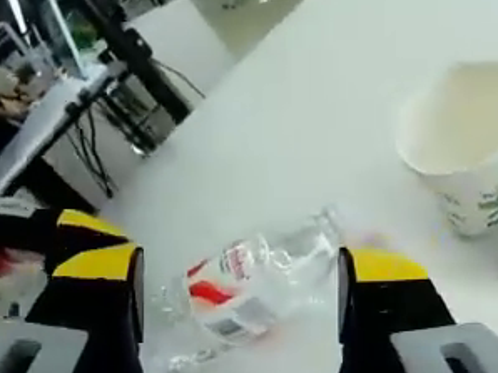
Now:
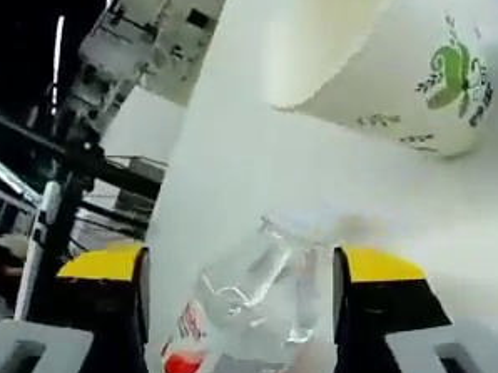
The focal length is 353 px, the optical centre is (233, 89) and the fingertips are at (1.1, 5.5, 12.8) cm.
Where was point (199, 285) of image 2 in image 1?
[254, 239]
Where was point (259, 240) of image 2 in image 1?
[306, 221]
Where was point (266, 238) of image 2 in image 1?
[315, 223]
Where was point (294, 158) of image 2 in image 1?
[343, 164]
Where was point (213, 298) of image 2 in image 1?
[265, 254]
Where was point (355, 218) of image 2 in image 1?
[377, 235]
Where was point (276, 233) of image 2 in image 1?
[328, 223]
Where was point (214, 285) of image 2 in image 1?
[269, 245]
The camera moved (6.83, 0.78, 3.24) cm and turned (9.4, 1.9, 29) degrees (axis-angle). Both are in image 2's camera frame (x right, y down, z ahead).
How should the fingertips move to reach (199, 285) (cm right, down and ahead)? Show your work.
Match in image 1: (254, 239)
Lens distortion: too large to triangulate
Depth ~ 14.9 cm
Right of the camera ~ -1.6 cm
Down from the camera ~ 9.3 cm
From the fingertips = (right, down, depth) - fingertips = (-1.6, 9.3, 14.9) - (1.1, 5.5, 12.8) = (-2.7, 3.8, 2.1) cm
Would the fingertips close on that exact spot? no
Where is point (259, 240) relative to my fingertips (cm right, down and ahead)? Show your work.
Match in image 1: (306, 221)
Lens distortion: too large to triangulate
Depth ~ 14.3 cm
Right of the camera ~ 1.1 cm
Down from the camera ~ 6.5 cm
From the fingertips = (right, down, depth) - fingertips = (1.1, 6.5, 14.3) - (1.1, 5.5, 12.8) = (0.0, 1.0, 1.5) cm
Would the fingertips close on that exact spot? no
